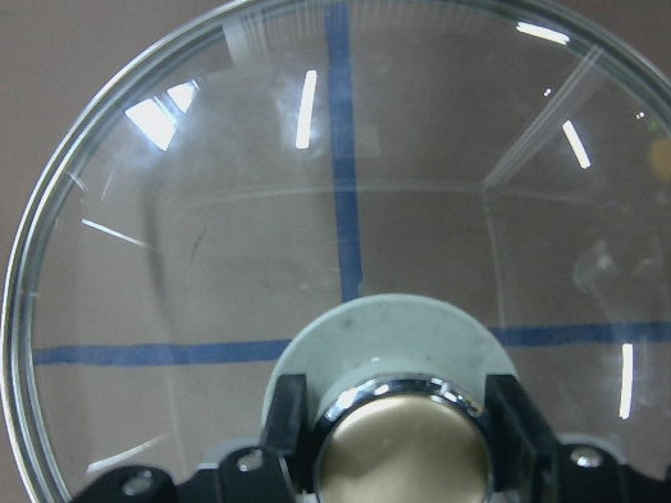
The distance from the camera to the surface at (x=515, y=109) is 25.2 cm.
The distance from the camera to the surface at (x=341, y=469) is 13.1 cm.
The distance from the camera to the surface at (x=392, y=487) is 13.0 cm.
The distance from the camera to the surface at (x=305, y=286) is 26.3 cm.
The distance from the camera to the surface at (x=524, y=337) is 26.0 cm.
